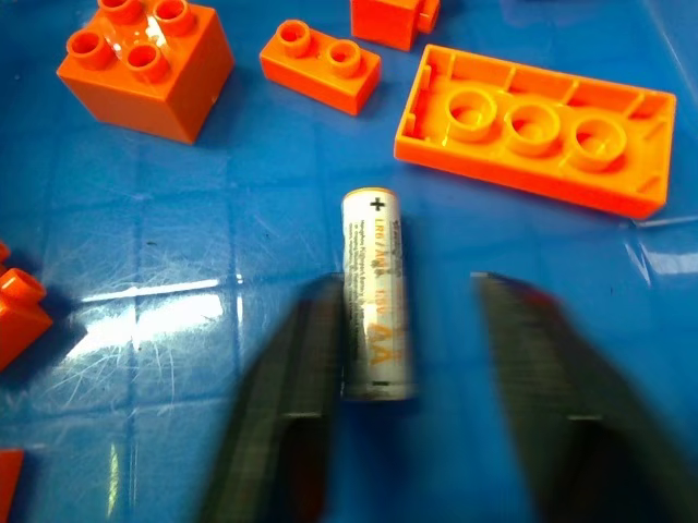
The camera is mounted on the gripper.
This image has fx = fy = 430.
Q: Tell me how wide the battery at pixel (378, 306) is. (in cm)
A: 1.4 centimetres
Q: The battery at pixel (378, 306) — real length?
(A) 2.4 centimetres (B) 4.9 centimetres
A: (B)
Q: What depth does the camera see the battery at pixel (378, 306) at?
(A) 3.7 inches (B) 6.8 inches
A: (A)
